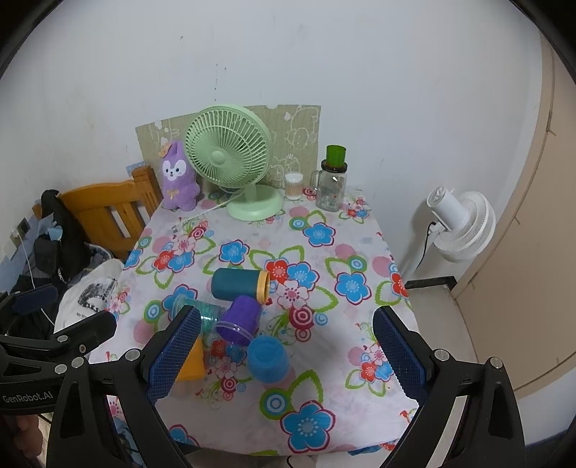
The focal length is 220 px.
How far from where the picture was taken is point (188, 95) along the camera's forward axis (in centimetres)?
49.5

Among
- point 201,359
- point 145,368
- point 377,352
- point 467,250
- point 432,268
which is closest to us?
point 145,368

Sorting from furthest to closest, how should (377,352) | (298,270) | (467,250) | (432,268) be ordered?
(432,268), (467,250), (298,270), (377,352)

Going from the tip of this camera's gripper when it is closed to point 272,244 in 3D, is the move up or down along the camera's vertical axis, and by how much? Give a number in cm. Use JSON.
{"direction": "up", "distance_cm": 4.1}

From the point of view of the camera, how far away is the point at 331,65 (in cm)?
45.3

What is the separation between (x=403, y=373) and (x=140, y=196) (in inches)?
34.15

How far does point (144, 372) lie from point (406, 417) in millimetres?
407

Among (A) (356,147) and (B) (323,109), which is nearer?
(B) (323,109)

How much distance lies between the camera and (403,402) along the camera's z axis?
274mm

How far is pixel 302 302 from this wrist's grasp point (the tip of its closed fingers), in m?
0.315

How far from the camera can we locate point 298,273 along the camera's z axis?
48.5cm

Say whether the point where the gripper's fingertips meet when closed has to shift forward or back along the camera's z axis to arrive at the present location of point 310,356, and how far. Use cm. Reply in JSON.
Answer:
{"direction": "forward", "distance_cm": 22.6}

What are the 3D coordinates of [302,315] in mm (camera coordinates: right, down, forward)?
(31, 134, 414)

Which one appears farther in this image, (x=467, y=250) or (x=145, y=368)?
(x=467, y=250)

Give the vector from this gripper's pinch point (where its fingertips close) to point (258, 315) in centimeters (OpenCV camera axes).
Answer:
(-5.1, 8.6, 25.1)

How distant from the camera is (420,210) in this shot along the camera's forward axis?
0.814m

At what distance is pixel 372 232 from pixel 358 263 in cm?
13.2

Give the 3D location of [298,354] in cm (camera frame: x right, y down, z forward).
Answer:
(2.1, 19.1, 35.7)

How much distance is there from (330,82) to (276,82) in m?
0.152

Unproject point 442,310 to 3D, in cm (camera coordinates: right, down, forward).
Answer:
(102.8, 42.3, 114.2)

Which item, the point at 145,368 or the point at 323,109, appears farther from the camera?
the point at 323,109

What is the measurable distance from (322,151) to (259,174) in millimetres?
274

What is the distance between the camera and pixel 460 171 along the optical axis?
66.6 centimetres

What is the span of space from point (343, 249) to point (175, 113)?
0.635 meters

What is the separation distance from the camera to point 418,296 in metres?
1.236

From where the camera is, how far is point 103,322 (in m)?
0.099

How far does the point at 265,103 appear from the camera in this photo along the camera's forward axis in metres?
0.540
